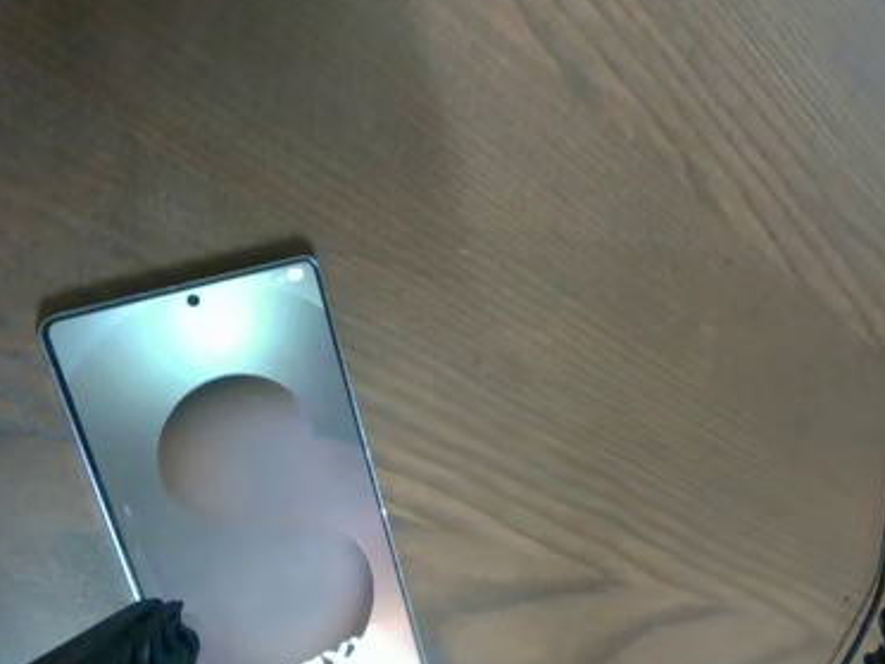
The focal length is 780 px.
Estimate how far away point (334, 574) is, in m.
0.255
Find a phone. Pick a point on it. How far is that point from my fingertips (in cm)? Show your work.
Where the fingertips would meet: at (545, 649), depth ≈ 9.5 cm
Phone: at (201, 372), depth ≈ 22.3 cm
Ahead = object depth - fingertip depth = 22.3 - 9.5 = 12.8 cm
Right of the fingertips ≈ -10.1 cm
Down from the fingertips ≈ -3.5 cm
Distance = √(ahead² + right² + down²) = √(12.8² + (-10.1)² + (-3.5)²) = 16.7 cm
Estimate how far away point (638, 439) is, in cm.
35.3
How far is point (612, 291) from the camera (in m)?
0.335
